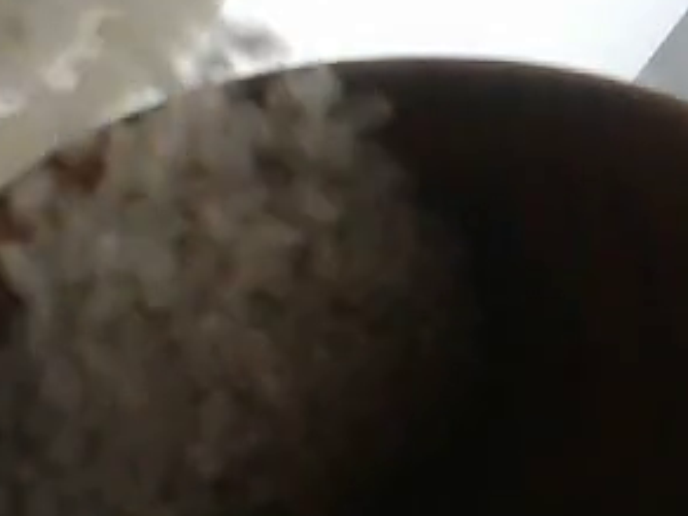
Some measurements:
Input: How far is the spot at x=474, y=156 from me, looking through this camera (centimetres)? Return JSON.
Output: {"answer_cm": 11.6}
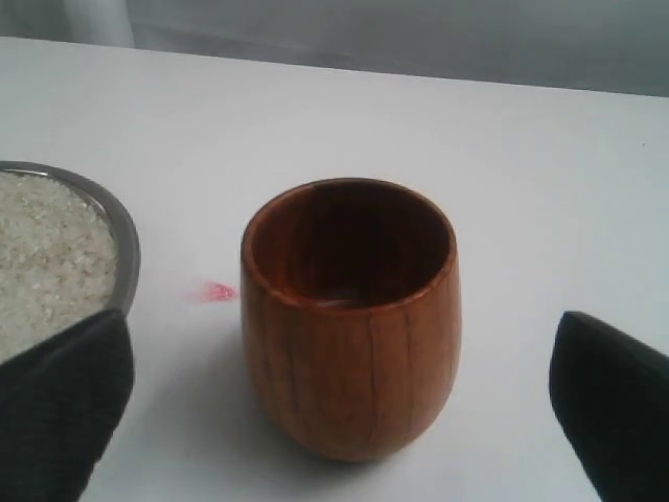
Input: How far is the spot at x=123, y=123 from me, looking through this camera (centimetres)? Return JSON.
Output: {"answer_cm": 40.2}
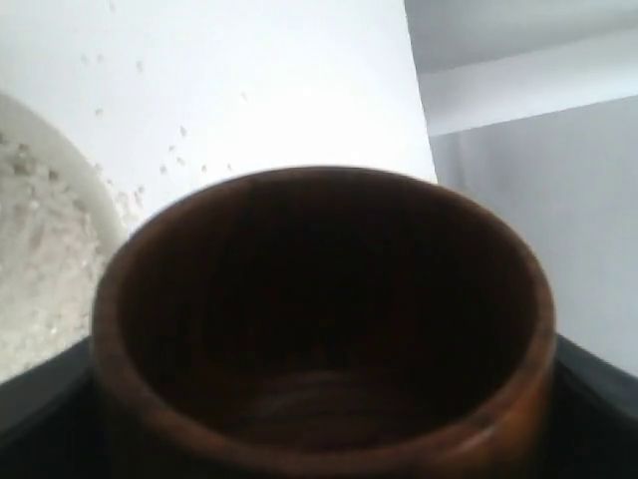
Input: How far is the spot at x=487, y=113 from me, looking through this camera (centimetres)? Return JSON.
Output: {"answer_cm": 54.0}
